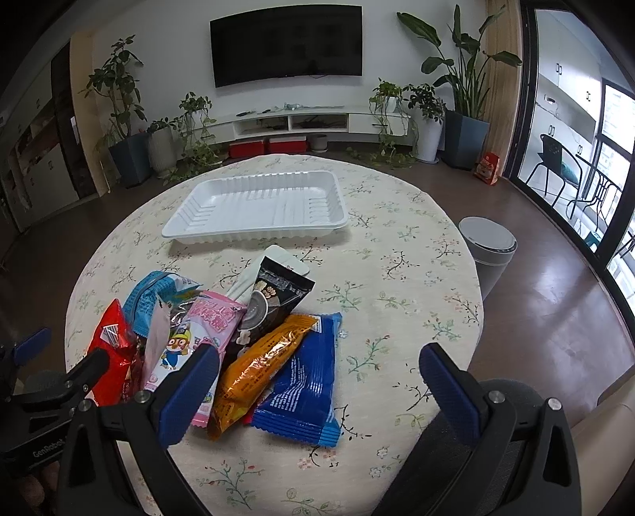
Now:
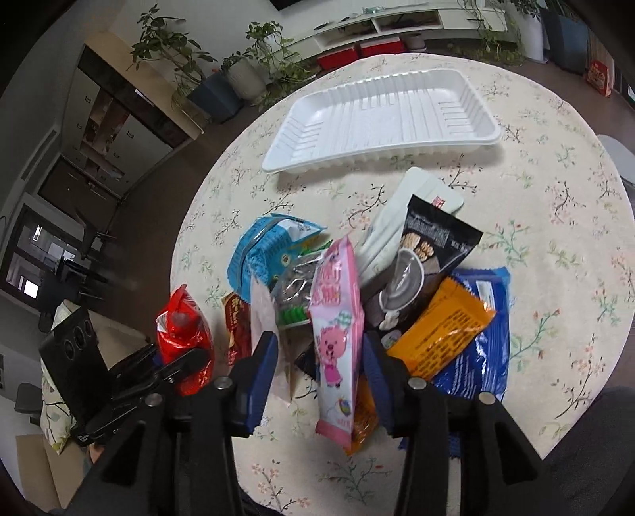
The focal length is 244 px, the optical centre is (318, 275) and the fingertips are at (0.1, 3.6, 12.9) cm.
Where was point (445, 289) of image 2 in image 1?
[285, 320]
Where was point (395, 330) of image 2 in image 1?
[248, 345]
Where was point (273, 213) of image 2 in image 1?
[164, 271]
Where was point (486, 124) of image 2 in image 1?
[339, 214]
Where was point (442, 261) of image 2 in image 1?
[282, 299]
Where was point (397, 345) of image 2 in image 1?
[247, 353]
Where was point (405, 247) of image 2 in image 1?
[255, 290]
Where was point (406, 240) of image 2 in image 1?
[256, 285]
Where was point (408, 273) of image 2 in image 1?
[257, 306]
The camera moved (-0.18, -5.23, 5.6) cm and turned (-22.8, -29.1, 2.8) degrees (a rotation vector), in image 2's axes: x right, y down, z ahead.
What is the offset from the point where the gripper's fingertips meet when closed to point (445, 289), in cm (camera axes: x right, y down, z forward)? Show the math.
Same point in image 1: (285, 320)
Lens distortion: significant, but it mostly cancels in the depth
Corrected for the turn = (285, 320) rotated by (22.8, 29.1, -2.8) degrees = (416, 217)
Parallax in y = 217 - 289 = -72 px
Pixels from centre = 217 - 275 = -58 px
Depth = (focal length · move down - pixels from centre · move ahead) / parallax = (244 · (-5.23) - (-58) · 5.6) / (-72) = (-1276.12 - (-324.8)) / (-72) = -951.32 / (-72) = 13.2 cm
Right of the camera ≈ 7.5 cm
Down from the camera ≈ 0.9 cm
From the fingertips = (right, down, depth) - fingertips = (7.5, 0.9, 13.2) - (0.1, 3.6, 12.9) = (7.4, -2.7, 0.3) cm
Would closing now pinch that exact spot? no
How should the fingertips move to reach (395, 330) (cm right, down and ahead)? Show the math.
Same point in image 1: (248, 345)
Lens distortion: small
Corrected for the turn = (248, 345) rotated by (22.8, 29.1, -2.8) degrees = (378, 244)
Parallax in y = 244 - 330 = -86 px
Pixels from centre = 244 - 275 = -31 px
Depth = (focal length · move down - pixels from centre · move ahead) / parallax = (244 · (-5.23) - (-31) · 5.6) / (-86) = (-1276.12 - (-173.6)) / (-86) = -1102.52 / (-86) = 12.8 cm
Right of the camera ≈ 4.3 cm
Down from the camera ≈ 3.1 cm
From the fingertips = (right, down, depth) - fingertips = (4.3, 3.1, 12.8) - (0.1, 3.6, 12.9) = (4.2, -0.5, -0.1) cm
Would closing now pinch that exact spot? maybe
